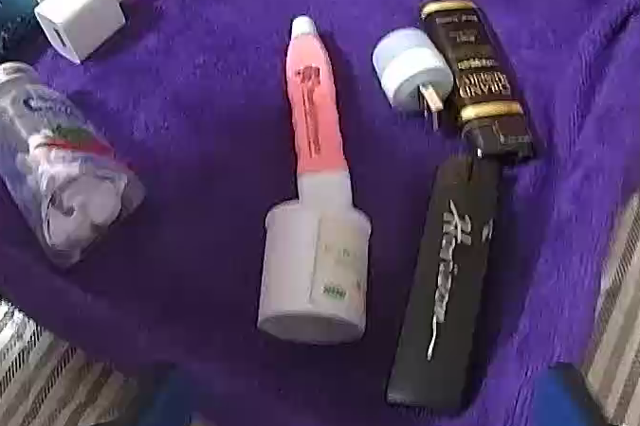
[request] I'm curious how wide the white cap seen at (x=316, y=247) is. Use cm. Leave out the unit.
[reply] 2.7
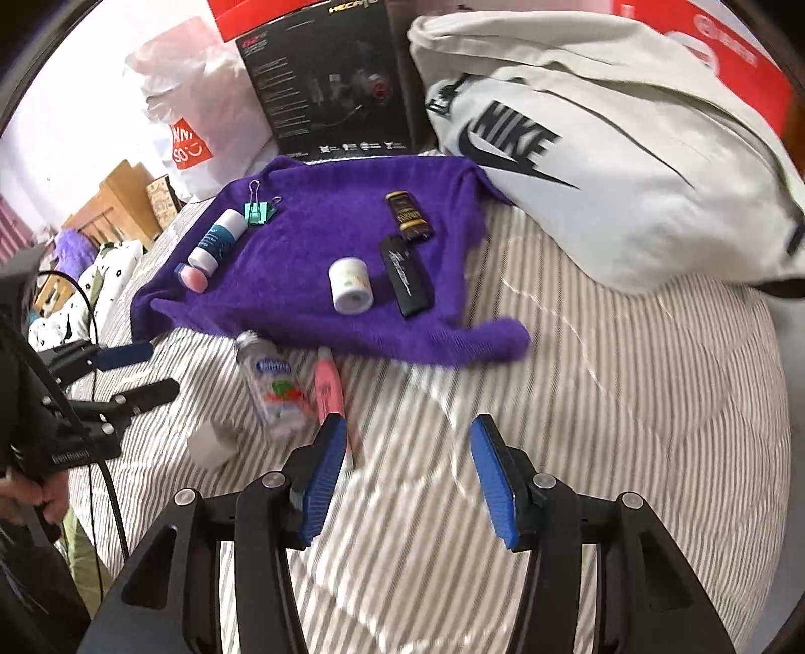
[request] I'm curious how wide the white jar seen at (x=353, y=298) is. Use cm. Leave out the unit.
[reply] 2.7
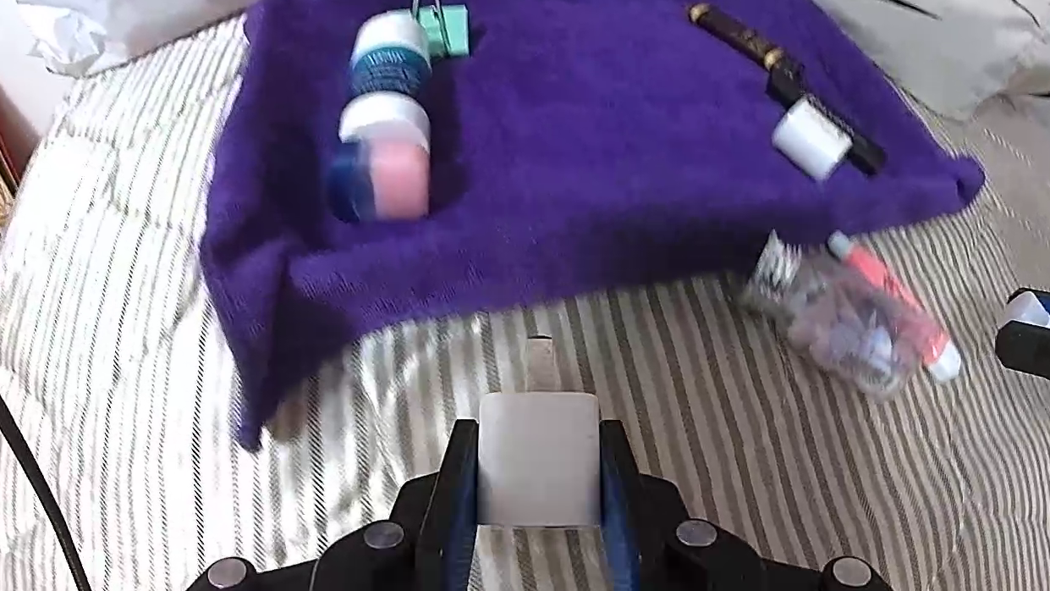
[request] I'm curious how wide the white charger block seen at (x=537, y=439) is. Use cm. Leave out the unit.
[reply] 2.5
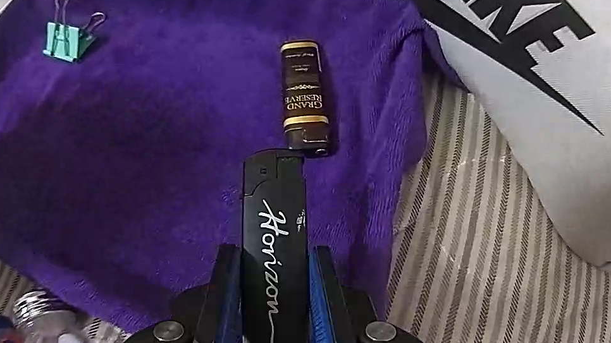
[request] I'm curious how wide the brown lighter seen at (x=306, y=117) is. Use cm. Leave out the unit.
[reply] 2.1
